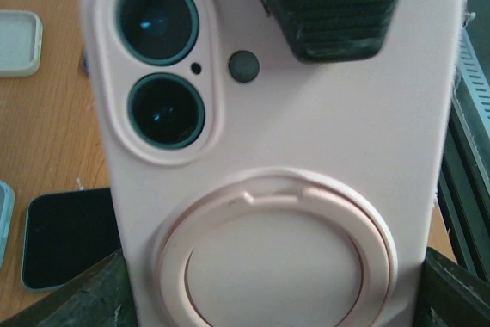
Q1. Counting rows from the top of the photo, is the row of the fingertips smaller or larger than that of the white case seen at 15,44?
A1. larger

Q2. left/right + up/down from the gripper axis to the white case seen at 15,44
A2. 9.8 inches left / 1.1 inches up

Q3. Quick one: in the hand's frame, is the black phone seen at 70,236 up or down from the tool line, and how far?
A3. 3.6 inches down

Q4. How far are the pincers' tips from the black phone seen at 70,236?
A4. 8.5 inches

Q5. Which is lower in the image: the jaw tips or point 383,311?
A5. point 383,311

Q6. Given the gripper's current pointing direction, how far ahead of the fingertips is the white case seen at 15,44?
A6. 10.2 inches

